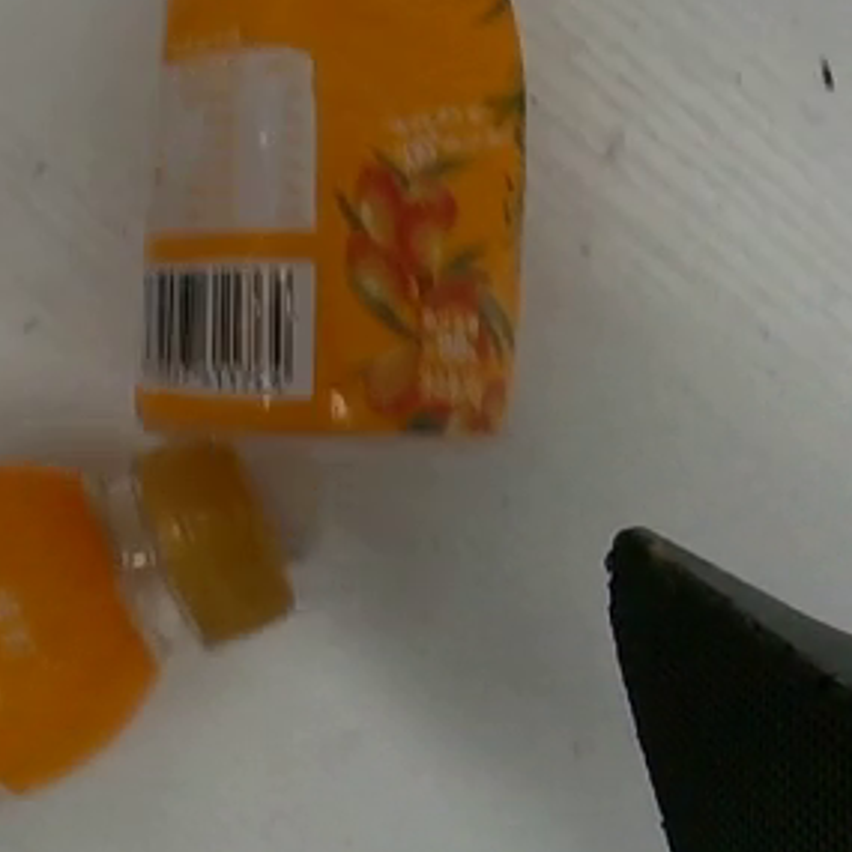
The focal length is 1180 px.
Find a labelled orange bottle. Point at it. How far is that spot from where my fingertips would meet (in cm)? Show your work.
Where the fingertips would meet: at (276, 531), depth: about 14.9 cm
Labelled orange bottle: at (339, 136), depth: about 16.9 cm
Forward = object depth - fingertip depth = 16.9 - 14.9 = 2.0 cm
Right of the fingertips: about 0.9 cm
Down from the fingertips: about -5.4 cm
Total distance = sqrt(forward^2 + right^2 + down^2) = sqrt(2.0^2 + 0.9^2 + (-5.4)^2) = 5.8 cm
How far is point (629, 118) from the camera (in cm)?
22.3
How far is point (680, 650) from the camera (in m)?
0.121
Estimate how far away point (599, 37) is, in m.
0.221
